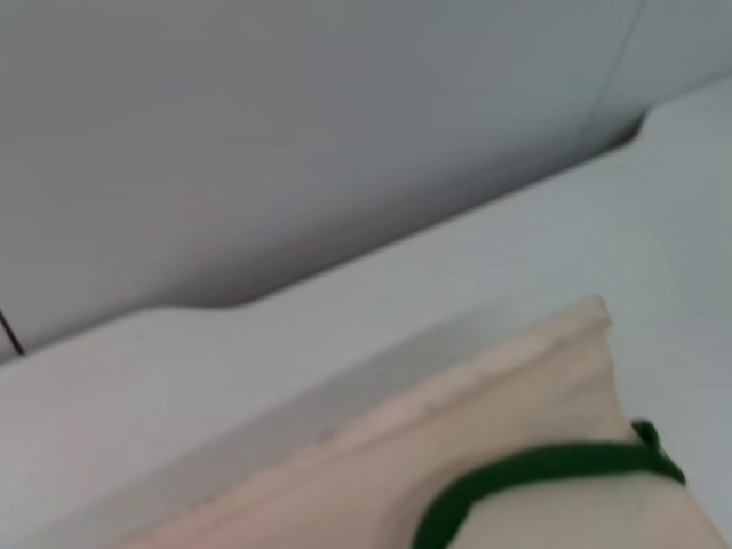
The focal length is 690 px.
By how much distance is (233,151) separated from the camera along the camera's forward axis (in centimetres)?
33.9

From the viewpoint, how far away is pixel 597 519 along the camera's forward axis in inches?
11.50

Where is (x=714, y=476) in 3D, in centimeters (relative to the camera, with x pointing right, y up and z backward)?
(17.9, -10.0, -35.5)

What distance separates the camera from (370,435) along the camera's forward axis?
283 millimetres

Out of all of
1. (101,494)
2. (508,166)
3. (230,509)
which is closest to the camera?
(230,509)

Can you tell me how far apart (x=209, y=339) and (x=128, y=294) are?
0.163ft

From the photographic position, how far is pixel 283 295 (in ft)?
1.311

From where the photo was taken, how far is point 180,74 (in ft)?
0.956

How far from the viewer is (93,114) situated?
28.5 cm

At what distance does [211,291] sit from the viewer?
16.25 inches

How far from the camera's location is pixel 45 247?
324mm

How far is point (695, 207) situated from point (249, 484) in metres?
0.352

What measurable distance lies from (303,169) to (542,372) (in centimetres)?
16.4

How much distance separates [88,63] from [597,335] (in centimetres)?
23.9

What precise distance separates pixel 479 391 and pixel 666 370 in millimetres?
154

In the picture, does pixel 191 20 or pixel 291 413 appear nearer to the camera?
pixel 191 20

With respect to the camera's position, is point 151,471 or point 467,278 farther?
point 467,278

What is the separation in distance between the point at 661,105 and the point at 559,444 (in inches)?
12.99

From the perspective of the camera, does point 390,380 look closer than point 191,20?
No

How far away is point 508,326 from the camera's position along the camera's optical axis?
1.310ft

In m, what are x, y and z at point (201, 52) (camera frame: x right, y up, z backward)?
(-0.064, 0.093, -0.288)

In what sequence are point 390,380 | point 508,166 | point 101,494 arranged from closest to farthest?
point 101,494 < point 390,380 < point 508,166

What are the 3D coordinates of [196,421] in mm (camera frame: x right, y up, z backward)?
(-81, -72, -352)
